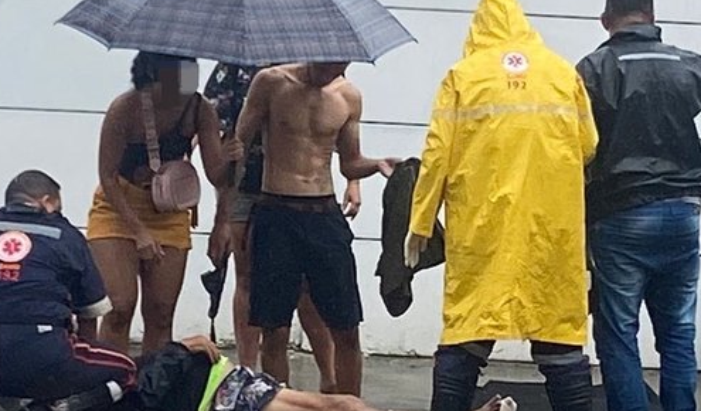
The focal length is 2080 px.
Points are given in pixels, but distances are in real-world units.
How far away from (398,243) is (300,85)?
83 centimetres

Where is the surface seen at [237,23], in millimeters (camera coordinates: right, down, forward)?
(-490, -787, 9054)

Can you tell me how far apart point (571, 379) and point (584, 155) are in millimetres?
907

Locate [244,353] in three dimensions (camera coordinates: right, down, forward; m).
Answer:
(-0.50, 0.70, 9.80)

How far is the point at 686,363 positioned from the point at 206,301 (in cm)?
346

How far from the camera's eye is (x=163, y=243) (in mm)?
9635

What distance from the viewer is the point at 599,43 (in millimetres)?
11256

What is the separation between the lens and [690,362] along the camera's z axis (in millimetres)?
8791

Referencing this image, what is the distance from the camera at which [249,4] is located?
9158mm

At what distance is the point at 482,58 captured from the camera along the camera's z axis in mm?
8324

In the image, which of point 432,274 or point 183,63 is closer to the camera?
point 183,63

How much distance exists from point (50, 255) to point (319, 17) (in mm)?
1702

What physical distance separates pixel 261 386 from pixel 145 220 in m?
1.17

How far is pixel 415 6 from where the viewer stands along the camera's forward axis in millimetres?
11258

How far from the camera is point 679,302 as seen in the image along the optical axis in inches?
346

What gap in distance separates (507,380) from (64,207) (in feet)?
8.49

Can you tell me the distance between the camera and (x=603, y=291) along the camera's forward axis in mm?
8656

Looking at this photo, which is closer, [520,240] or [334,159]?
[520,240]

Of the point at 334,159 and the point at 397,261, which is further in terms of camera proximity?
the point at 334,159

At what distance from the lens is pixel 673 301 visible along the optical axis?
346 inches

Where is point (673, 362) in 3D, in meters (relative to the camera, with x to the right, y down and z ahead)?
(1.37, 0.66, 8.75)
